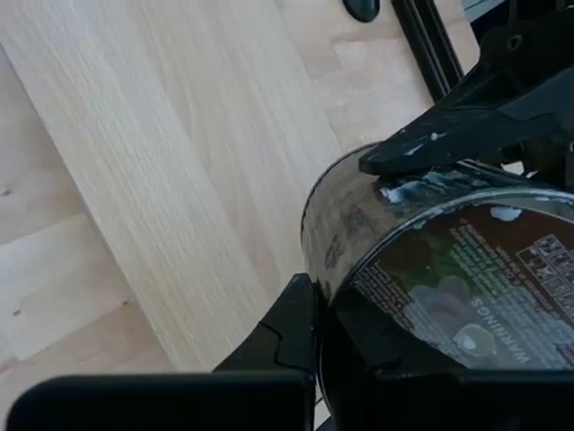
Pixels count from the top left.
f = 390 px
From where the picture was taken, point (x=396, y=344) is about 66 millimetres away.
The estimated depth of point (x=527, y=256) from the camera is 94 millimetres.
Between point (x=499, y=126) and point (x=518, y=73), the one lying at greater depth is point (x=518, y=73).
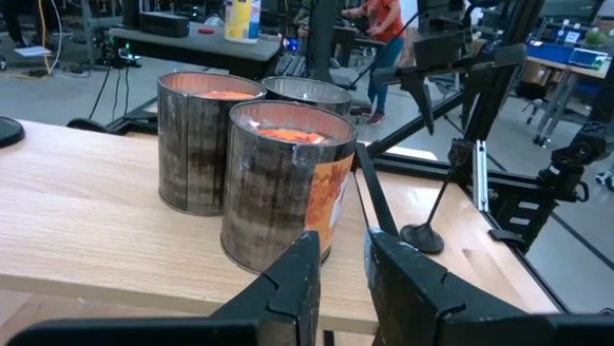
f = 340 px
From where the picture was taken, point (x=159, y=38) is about 1007 millimetres away.
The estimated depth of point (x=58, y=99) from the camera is 3118 millimetres.
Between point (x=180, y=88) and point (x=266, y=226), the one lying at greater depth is point (x=180, y=88).
